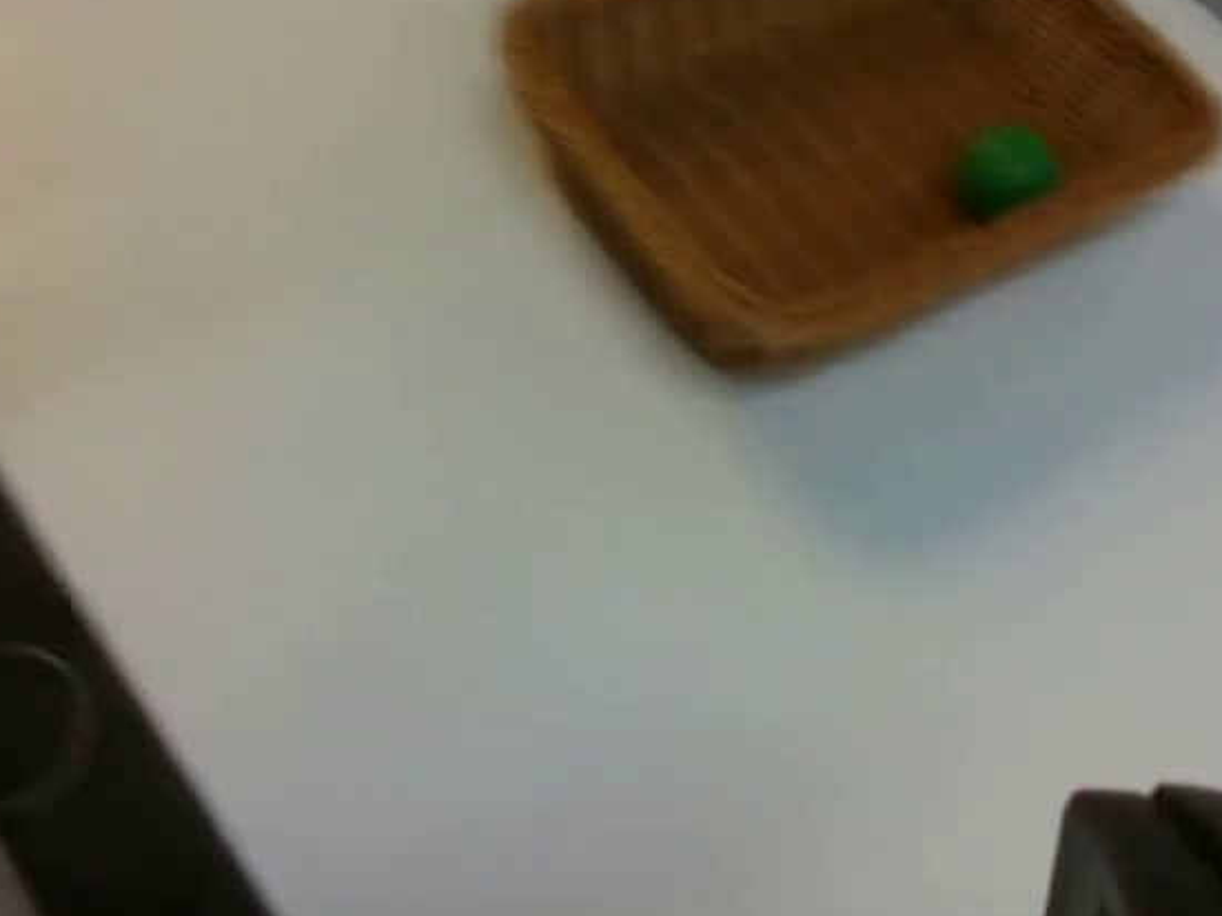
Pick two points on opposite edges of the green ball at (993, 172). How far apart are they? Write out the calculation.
Physical span ≈ 4.2 cm
Edges: (958, 188), (1049, 147)
Apparent span = √((1049 − 958)² + (188 − 147)²) = 100 px
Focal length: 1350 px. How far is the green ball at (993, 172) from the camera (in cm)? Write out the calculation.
Distance from the camera = focal length × physical span / apparent span = 1350 × 4.2 / 100 = 56.7 cm
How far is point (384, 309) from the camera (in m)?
0.552
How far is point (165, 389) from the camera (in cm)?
51.3
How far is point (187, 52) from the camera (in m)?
0.600
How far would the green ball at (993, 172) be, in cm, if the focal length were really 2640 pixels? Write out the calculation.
Distance from the camera = focal length × physical span / apparent span = 2640 × 4.2 / 100 = 110.9 cm
